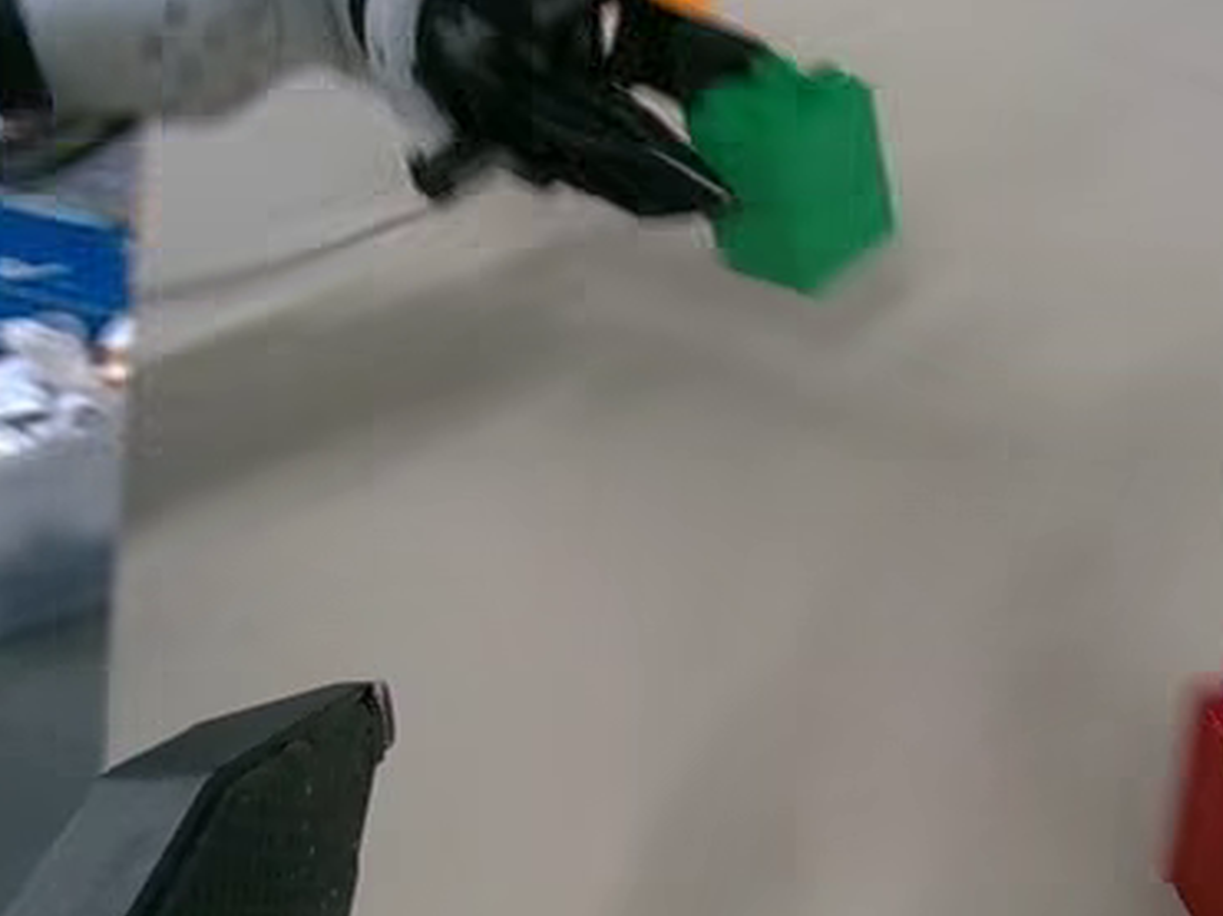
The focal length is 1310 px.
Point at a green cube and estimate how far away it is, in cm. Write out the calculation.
Pixel: (791, 140)
Opposite edges: (769, 61), (824, 289)
Size in pixels = sqrt((824 - 769)**2 + (289 - 61)**2) = 235 px
True size ~ 6.3 cm
Depth = focal length * true size / size in pixels = 1310 * 6.3 / 235 = 35.1 cm
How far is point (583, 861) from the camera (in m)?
0.215
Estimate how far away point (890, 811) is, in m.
0.217
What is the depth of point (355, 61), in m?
0.359
